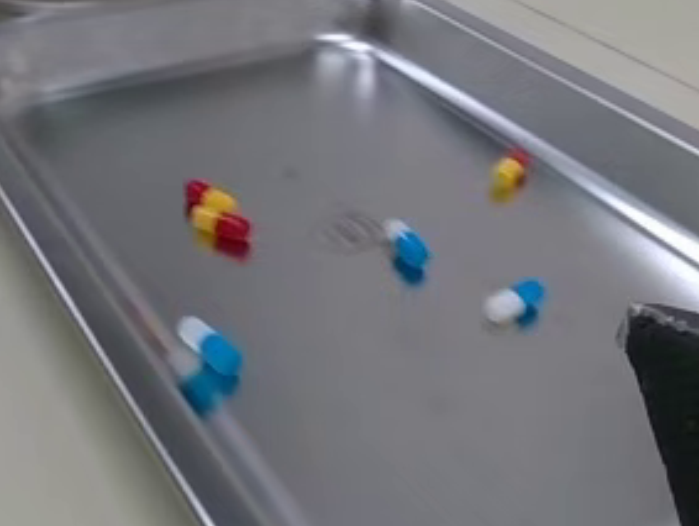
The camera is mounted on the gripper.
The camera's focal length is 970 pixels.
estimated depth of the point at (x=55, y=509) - 20.1 centimetres
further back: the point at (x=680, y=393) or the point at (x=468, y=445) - The point at (x=468, y=445)
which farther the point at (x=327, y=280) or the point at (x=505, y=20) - The point at (x=505, y=20)
